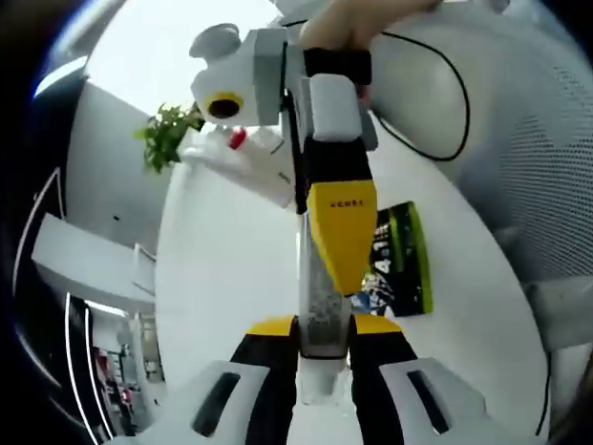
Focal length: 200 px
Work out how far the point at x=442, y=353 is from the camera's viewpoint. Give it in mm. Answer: 122
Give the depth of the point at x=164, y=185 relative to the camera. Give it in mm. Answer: 2291
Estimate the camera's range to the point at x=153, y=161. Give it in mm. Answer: 771
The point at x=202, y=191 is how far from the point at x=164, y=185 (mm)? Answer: 2247
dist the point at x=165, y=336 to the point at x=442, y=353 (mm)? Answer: 908
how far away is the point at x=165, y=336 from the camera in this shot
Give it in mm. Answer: 609
